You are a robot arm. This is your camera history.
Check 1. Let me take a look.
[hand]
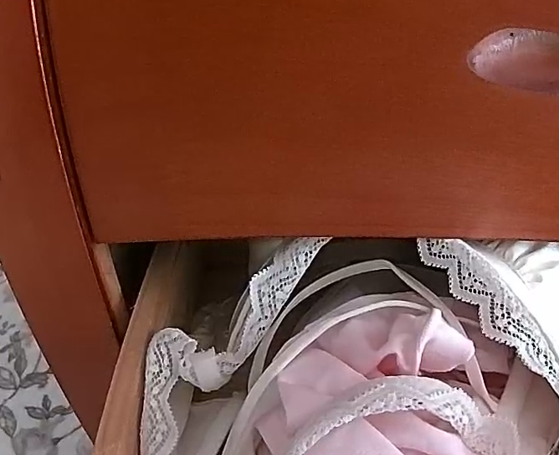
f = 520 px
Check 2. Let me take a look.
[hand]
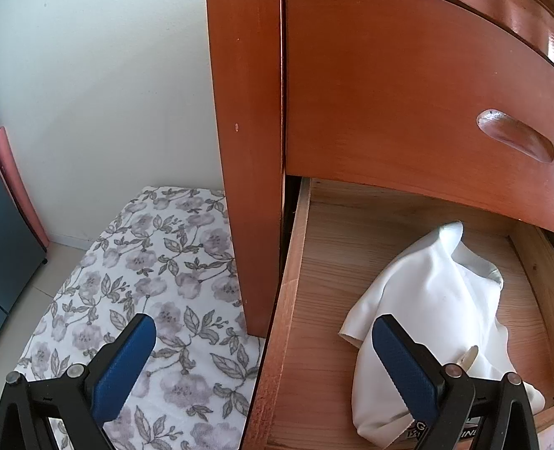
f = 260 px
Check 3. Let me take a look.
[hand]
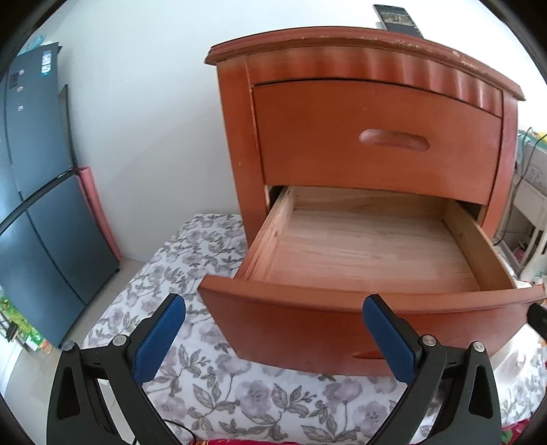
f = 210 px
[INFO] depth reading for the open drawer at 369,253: 0.309 m
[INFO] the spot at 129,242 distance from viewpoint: 1.233 m
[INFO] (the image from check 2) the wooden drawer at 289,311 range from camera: 0.146 m
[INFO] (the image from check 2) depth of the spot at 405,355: 0.075 m
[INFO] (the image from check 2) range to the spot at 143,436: 0.225 m
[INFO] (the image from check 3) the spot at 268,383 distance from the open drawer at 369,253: 0.285 m
